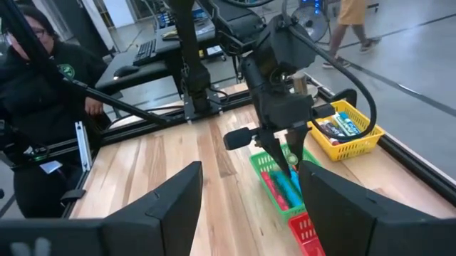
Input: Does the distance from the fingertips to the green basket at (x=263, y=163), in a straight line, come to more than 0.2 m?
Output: Yes.
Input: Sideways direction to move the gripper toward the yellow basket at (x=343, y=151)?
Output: Right.
